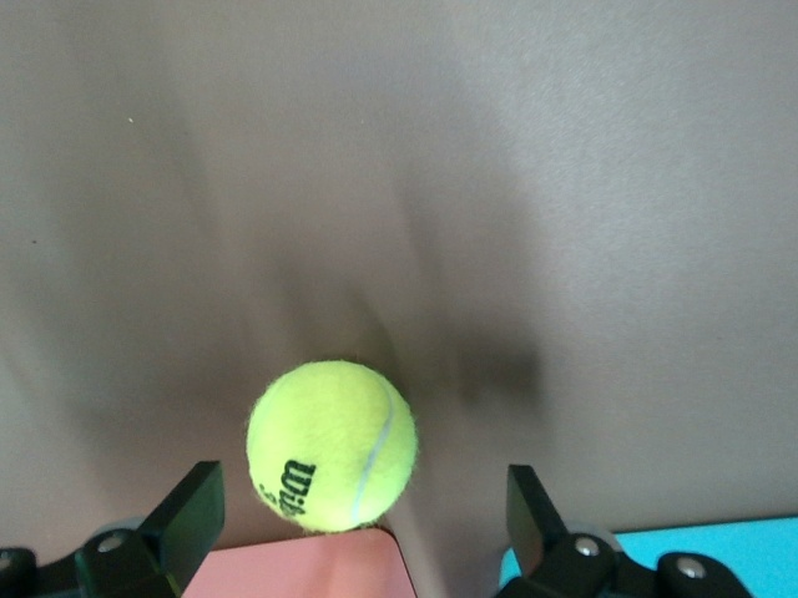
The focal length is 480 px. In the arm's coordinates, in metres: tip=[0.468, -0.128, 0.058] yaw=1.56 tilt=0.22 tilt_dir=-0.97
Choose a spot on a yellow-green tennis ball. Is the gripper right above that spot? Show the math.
Yellow-green tennis ball: pixel (332, 442)
Where the gripper would land: (373, 467)
Offset right in the image ≈ -0.014 m
Offset up in the image ≈ 0.010 m
Image right, in the arm's axes = (cos(yaw), sin(yaw)) = (cos(1.56), sin(1.56)) = (0.011, 1.000)
Image up, in the arm's axes = (-sin(yaw), cos(yaw)) = (-1.000, 0.011)
Move = offset right × image right + offset up × image up = -0.014 × (0.011, 1.000) + 0.010 × (-1.000, 0.011) = (-0.010, -0.014) m
Target = tip + move = (0.468, -0.128) + (-0.010, -0.014) = (0.458, -0.142) m
Length of the move = √((-0.010)² + (-0.014)²) = 0.017 m
Lined up (within 0.02 m)? 0.017 < 0.02, so yes
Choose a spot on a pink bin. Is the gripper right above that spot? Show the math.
Pink bin: pixel (312, 571)
Where the gripper would land: (373, 467)
Offset right in the image ≈ -0.035 m
Offset up in the image ≈ -0.071 m
Image right, in the arm's axes = (cos(yaw), sin(yaw)) = (cos(1.56), sin(1.56)) = (0.011, 1.000)
Image up, in the arm's axes = (-sin(yaw), cos(yaw)) = (-1.000, 0.011)
Move = offset right × image right + offset up × image up = -0.035 × (0.011, 1.000) + (-0.071) × (-1.000, 0.011) = (0.071, -0.036) m
Target = tip + move = (0.468, -0.128) + (0.071, -0.036) = (0.539, -0.164) m
Length of the move = √(0.071² + (-0.036)²) = 0.080 m
Lined up (within 0.02 m)? 0.080 ≥ 0.02, so no
